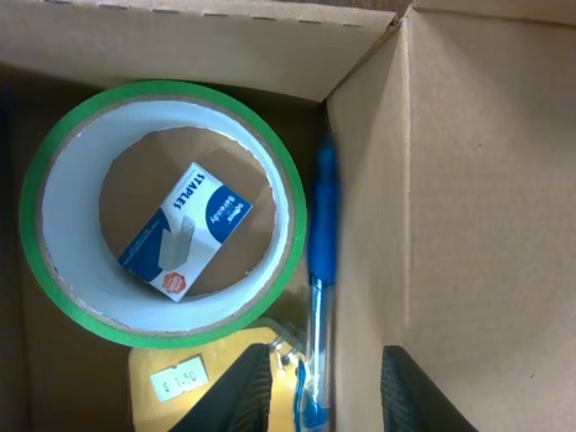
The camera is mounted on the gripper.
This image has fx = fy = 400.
### Are the camera and the surface at <22, 321> separated by more than 300 mm?
Nope.

### How much distance lies between the surface at <300, 103> and the surface at <82, 347>, point to point?
140 mm.

### i need the depth for the surface at <300, 103>
167 mm.

### What's the camera depth reading for the surface at <326, 209>?
158 mm.

### Taking depth into account, what's the distance between the surface at <22, 321> and the surface at <27, 412>?
39 mm.

### I need the actual distance from the surface at <22, 114> to the surface at <326, 209>, not the on-screen one.
130 mm.

